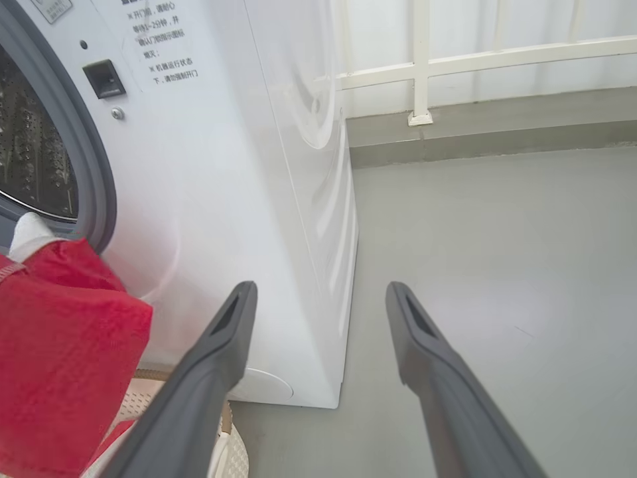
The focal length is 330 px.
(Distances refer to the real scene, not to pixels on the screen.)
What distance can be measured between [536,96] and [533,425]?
1.159m

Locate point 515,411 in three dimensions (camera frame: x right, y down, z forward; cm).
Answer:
(28.7, 25.1, 45.0)

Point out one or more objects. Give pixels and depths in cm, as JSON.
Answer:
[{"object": "white railing", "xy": [420, 59], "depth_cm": 103.3}, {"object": "low grey kerb", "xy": [517, 129], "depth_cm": 98.9}]

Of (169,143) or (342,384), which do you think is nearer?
(169,143)

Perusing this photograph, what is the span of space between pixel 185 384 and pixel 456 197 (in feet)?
3.097

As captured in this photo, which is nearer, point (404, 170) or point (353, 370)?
point (353, 370)

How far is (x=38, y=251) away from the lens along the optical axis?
0.834 ft

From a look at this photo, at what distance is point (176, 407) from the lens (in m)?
0.062

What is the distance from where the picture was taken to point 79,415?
0.814 feet

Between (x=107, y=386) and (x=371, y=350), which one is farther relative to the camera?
(x=371, y=350)

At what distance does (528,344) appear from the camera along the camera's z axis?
1.742 ft

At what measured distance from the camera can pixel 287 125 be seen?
0.985 feet

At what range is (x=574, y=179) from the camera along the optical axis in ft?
2.882

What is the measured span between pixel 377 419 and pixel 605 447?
0.300 metres

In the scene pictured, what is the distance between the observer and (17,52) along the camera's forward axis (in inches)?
8.74

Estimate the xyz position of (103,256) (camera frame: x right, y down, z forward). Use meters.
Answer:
(-0.242, 0.020, 0.353)

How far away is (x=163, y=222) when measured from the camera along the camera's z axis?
11.77 inches

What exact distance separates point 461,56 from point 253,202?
110.0 centimetres
